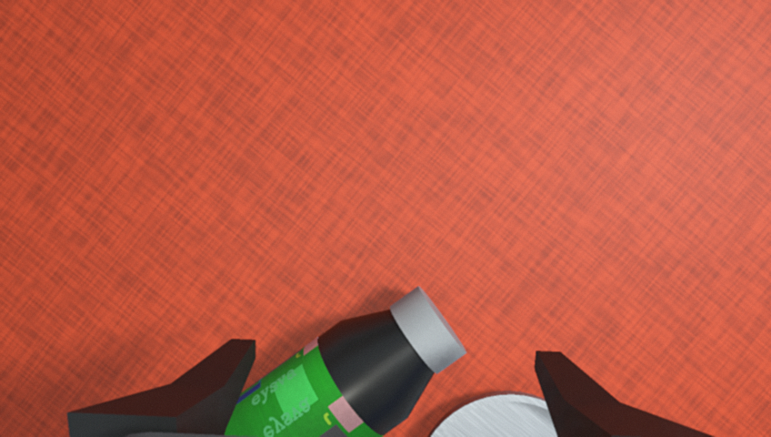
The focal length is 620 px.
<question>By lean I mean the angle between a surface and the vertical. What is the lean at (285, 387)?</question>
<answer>about 42 deg</answer>
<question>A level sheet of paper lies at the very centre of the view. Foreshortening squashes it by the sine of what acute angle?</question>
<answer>about 87 deg</answer>
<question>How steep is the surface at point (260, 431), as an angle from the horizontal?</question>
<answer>about 27 deg</answer>
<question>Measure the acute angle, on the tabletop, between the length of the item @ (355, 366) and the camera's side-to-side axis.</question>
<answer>about 36 deg</answer>
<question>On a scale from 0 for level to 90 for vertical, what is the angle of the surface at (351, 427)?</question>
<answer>about 20 deg</answer>
